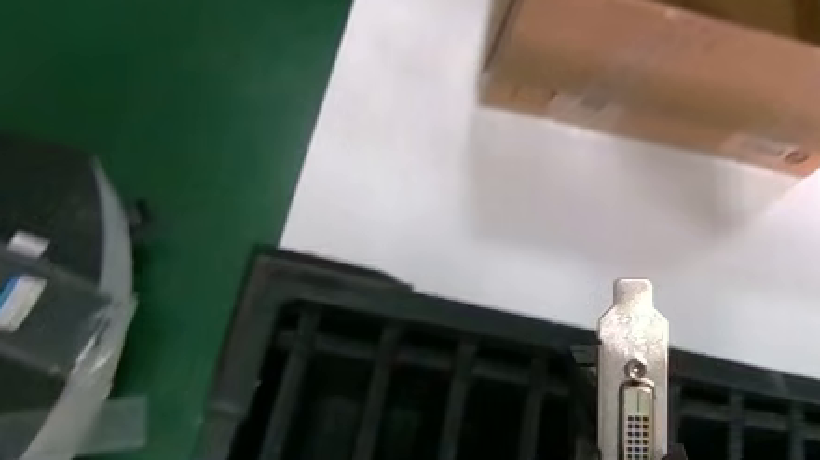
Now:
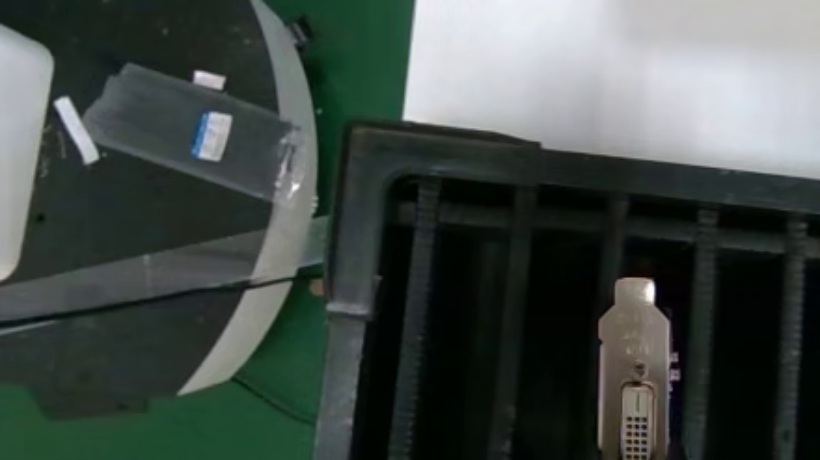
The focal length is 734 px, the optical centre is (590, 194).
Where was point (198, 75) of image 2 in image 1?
[18, 238]
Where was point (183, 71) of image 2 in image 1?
[2, 232]
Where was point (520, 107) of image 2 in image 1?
hidden
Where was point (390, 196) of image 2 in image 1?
[277, 318]
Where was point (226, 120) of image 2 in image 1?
[37, 286]
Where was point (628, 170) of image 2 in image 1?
[479, 316]
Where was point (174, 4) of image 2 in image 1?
[9, 166]
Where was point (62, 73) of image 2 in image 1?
out of view
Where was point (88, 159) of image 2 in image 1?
out of view
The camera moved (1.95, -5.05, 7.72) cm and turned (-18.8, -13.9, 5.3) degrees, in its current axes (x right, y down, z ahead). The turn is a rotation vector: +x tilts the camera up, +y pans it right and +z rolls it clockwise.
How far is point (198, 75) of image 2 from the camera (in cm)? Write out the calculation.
In image 1: (18, 238)
Lens distortion: too large to triangulate
Depth by eye ≈ 87.3 cm
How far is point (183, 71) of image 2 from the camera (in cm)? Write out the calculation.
In image 1: (2, 232)
Lens distortion: too large to triangulate
Depth by eye ≈ 87.1 cm
